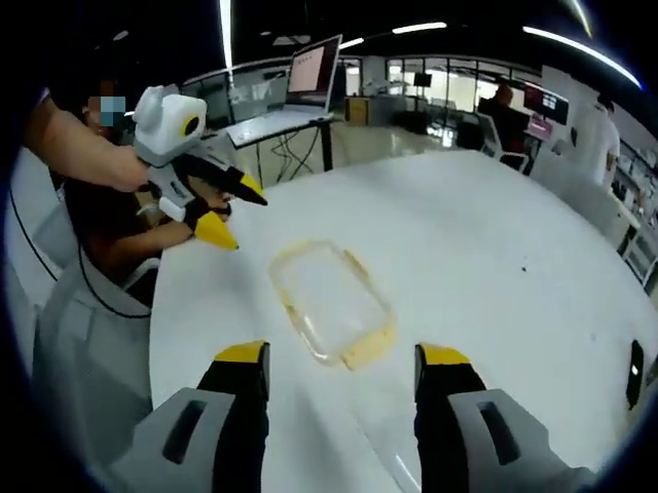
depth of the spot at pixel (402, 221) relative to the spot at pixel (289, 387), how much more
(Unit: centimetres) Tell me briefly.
Approximately 19.6 centimeters.

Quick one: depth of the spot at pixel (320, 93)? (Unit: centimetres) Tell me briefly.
Somewhere near 48.2 centimeters.

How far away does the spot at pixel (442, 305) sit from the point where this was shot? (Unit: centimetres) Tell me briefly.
It's about 24.7 centimeters away.

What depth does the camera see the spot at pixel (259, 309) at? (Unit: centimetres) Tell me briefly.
25.7 centimeters.

